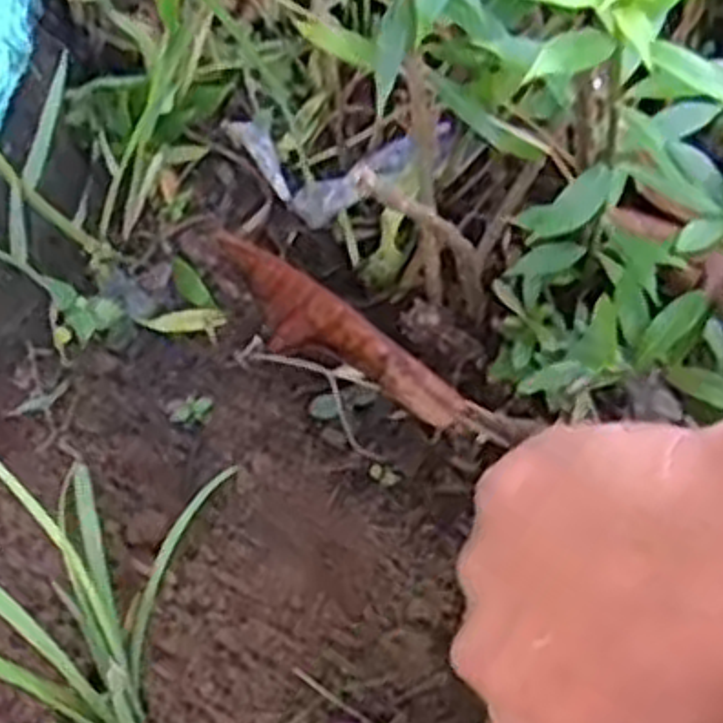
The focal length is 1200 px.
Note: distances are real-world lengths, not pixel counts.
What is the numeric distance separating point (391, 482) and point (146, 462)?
0.401ft

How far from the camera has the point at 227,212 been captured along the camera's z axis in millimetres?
650

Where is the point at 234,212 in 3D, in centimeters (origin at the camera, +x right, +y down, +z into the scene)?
(-6.8, -8.0, 64.8)

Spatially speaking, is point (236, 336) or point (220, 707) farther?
point (236, 336)

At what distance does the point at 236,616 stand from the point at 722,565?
349 millimetres

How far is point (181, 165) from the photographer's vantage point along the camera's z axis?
25.75 inches

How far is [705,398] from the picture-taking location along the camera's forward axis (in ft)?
1.30

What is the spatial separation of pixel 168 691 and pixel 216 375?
16.5cm

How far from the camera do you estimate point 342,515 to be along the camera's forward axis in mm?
575

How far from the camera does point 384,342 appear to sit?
0.55 meters

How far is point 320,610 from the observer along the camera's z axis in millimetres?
571

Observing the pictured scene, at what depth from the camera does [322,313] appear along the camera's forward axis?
56.7 centimetres

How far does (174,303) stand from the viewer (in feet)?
2.05

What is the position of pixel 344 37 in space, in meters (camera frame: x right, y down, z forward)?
(-0.007, -0.126, 0.465)

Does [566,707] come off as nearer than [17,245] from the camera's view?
Yes

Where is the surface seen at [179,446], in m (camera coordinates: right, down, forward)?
(-0.090, 0.042, 0.594)

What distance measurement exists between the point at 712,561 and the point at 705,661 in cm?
2.3

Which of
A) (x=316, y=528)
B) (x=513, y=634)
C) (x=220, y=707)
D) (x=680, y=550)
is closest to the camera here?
(x=680, y=550)

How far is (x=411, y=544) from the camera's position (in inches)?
22.15

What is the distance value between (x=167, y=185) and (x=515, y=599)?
1.438 feet

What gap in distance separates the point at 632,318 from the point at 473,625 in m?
0.16

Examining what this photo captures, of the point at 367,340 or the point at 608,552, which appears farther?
the point at 367,340

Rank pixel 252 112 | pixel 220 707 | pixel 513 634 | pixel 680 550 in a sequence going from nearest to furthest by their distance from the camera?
1. pixel 680 550
2. pixel 513 634
3. pixel 220 707
4. pixel 252 112
